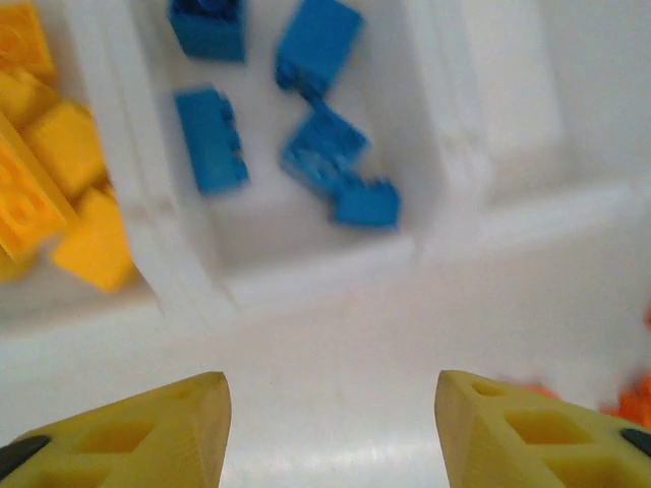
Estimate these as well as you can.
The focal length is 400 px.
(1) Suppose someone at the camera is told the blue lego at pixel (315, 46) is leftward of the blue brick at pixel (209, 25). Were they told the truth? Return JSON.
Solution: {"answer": "no"}
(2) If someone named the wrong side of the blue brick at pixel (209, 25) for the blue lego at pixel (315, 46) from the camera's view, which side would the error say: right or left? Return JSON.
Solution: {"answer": "left"}
